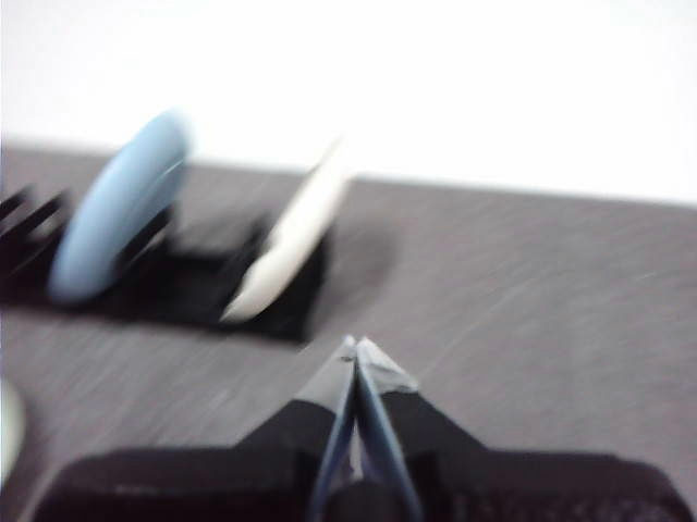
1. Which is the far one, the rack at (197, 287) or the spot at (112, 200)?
rack at (197, 287)
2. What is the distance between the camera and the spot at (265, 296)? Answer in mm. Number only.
405
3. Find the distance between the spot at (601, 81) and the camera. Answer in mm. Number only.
684
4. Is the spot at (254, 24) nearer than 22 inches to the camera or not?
no
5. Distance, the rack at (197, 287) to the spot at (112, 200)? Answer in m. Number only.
0.161
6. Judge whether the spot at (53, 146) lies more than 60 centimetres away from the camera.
yes
